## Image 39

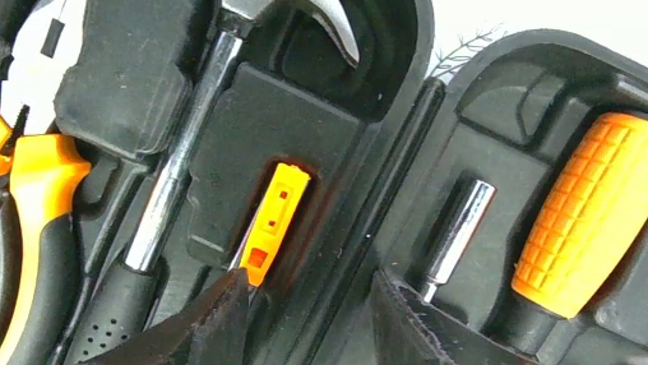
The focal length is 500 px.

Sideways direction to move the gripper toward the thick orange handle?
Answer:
right
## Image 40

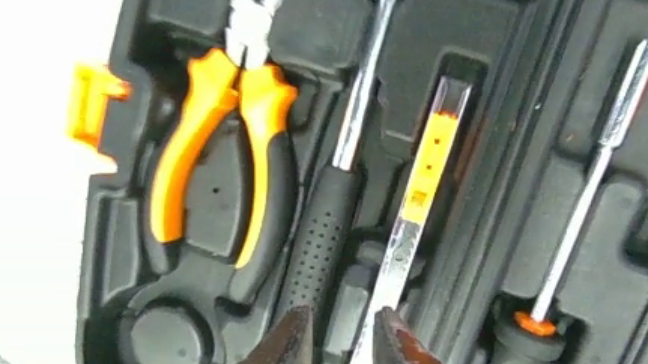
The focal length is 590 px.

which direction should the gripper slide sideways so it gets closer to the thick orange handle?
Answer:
left
